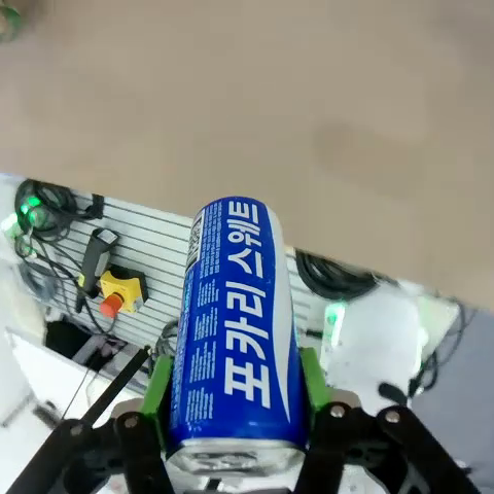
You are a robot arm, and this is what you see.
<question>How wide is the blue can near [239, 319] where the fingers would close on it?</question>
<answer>3.9 cm</answer>
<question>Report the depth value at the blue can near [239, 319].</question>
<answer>11.4 cm</answer>
